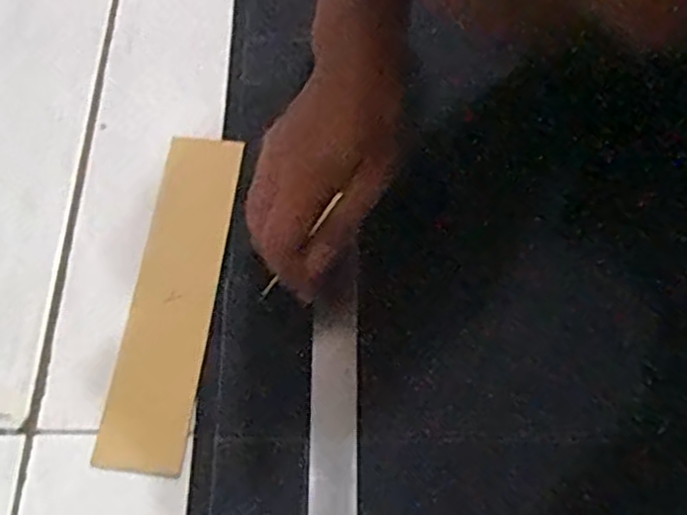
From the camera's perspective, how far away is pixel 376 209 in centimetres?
39.2

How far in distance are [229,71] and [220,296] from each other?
183 mm

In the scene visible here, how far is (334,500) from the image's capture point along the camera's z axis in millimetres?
393

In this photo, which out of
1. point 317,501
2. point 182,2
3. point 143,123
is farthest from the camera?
point 182,2

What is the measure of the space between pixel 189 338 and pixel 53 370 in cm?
8.2

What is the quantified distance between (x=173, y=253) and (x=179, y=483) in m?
0.143

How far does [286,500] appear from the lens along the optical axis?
0.396 metres

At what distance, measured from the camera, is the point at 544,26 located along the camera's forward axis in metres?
0.362

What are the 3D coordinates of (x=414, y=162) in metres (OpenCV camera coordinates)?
(0.038, -0.051, 0.388)

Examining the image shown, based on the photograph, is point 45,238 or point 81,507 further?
point 45,238

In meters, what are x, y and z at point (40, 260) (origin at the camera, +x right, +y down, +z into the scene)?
(-0.193, 0.002, 0.456)

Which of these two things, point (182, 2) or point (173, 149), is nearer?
point (173, 149)

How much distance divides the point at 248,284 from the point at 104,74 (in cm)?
21.0

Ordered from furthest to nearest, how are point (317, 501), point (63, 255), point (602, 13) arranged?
point (63, 255) > point (317, 501) > point (602, 13)

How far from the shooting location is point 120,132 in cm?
50.3

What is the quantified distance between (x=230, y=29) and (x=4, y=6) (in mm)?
176

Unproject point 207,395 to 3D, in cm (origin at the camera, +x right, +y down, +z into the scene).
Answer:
(-7.9, 8.1, 41.8)

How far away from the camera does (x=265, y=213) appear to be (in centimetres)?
40.2

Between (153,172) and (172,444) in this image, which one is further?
(153,172)

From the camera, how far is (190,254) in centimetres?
45.6

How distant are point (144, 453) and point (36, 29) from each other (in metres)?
0.341

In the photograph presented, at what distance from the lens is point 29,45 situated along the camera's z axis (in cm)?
54.0

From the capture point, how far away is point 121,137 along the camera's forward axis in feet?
1.644
